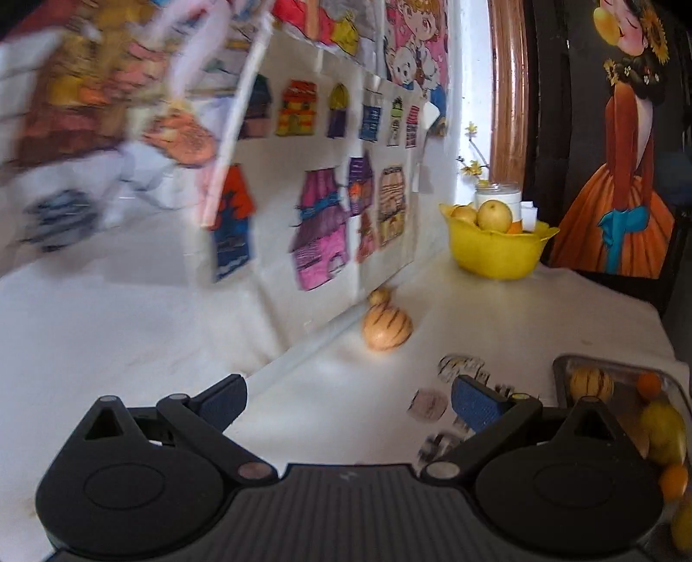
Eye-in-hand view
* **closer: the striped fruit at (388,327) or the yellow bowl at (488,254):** striped fruit
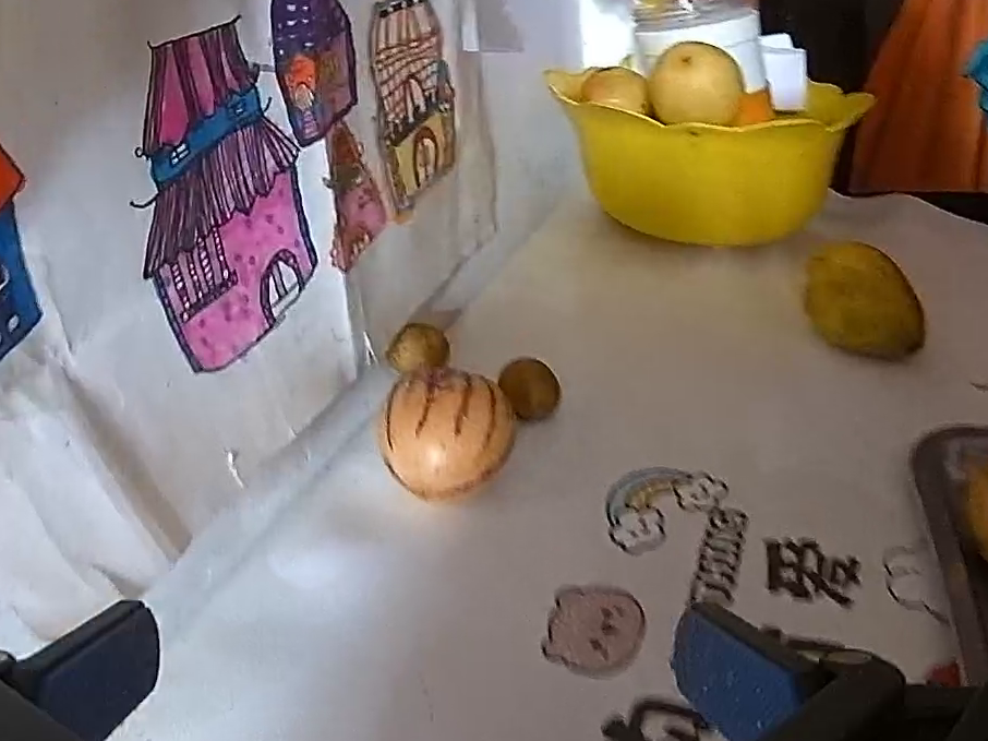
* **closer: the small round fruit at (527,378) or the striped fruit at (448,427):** striped fruit
